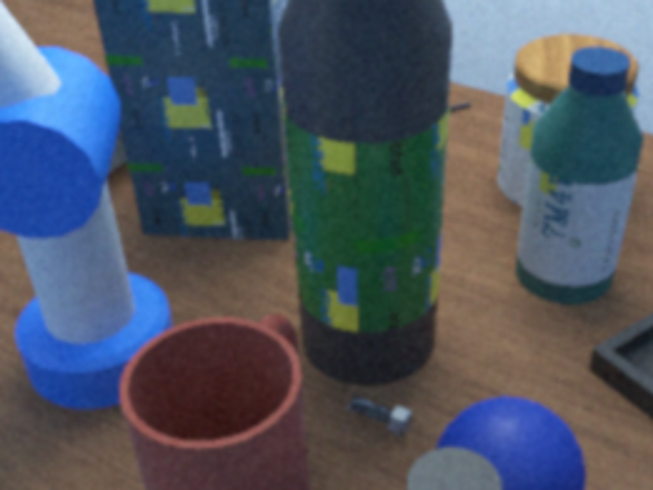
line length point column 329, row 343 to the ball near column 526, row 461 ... 0.14 m
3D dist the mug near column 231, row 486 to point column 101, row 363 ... 0.14 m
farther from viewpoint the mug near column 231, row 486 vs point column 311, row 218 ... Point column 311, row 218
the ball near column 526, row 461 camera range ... 0.36 m
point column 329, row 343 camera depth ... 0.47 m
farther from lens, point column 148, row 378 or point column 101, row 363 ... Point column 101, row 363
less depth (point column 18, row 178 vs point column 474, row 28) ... Point column 18, row 178
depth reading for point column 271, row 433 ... 0.34 m
